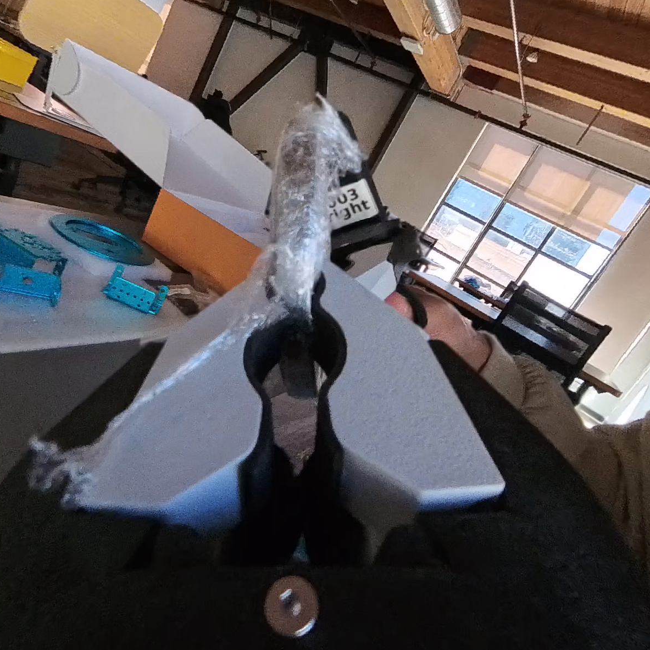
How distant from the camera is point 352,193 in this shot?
30.7 centimetres

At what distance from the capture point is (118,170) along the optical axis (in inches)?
170.07

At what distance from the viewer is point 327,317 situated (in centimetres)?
10.4

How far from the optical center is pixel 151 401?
0.08 meters

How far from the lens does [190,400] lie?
0.08 m

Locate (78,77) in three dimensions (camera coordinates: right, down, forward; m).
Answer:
(-0.395, -0.395, 0.653)

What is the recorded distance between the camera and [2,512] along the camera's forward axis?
2.43 inches

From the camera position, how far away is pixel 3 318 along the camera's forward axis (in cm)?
32.0

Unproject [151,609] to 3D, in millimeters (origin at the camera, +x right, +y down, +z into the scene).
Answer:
(-20, 31, 50)

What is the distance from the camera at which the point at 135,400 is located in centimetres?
8.0

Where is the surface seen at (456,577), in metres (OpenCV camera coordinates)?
(0.015, 0.029, 0.056)

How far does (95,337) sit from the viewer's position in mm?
360
